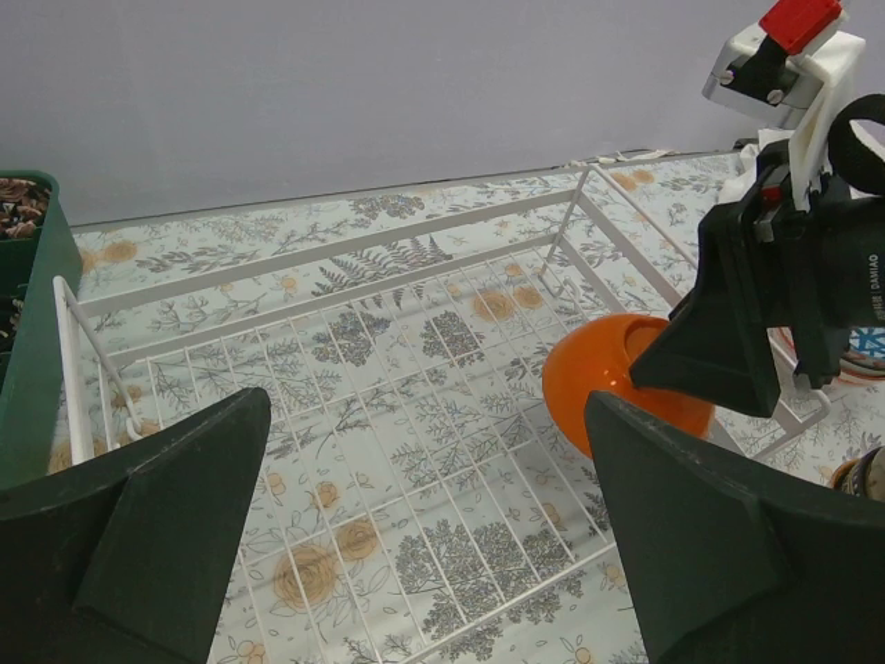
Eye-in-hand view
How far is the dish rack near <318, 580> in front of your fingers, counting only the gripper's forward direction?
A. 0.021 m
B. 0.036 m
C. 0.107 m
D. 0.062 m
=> A
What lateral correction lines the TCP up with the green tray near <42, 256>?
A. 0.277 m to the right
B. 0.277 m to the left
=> B
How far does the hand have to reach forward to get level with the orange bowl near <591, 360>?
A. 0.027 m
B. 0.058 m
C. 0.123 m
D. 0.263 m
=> C
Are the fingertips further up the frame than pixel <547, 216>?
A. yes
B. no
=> B
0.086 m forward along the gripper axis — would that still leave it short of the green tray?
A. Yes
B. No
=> A
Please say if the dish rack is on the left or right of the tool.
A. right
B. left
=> B
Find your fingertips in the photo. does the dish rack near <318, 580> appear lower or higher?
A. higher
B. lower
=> B
